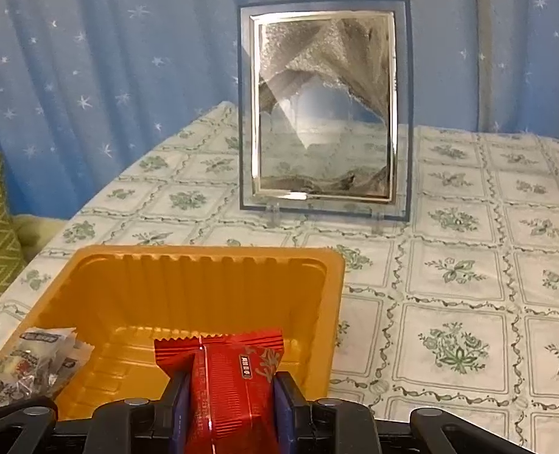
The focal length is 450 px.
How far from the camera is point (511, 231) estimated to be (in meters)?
0.416

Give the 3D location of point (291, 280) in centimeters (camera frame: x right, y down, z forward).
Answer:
(0.9, 3.7, 31.7)

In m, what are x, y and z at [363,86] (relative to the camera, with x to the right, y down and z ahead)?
(0.082, -0.134, 0.417)

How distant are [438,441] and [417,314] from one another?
0.897 ft

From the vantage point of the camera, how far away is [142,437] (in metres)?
0.083

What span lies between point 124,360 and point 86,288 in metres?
0.065

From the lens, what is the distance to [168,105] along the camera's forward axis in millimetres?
832

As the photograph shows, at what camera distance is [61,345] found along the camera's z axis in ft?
0.665

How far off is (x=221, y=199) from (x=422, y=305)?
0.887 ft

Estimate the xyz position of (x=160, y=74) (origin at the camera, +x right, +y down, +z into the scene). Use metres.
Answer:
(-0.215, -0.289, 0.798)

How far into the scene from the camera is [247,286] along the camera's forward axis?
325 millimetres

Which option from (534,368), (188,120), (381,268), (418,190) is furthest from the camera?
(188,120)

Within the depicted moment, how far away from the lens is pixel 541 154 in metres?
0.562

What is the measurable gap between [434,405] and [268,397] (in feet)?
0.625

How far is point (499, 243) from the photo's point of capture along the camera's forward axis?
401 mm

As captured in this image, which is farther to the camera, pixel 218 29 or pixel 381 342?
pixel 218 29

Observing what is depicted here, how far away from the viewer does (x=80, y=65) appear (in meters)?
0.800

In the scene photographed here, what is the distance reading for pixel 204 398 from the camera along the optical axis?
0.120m

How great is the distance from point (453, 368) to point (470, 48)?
0.503 meters

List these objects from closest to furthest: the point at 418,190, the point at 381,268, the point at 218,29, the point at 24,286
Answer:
the point at 381,268
the point at 24,286
the point at 418,190
the point at 218,29

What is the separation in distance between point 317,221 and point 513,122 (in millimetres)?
426

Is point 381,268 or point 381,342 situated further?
point 381,268
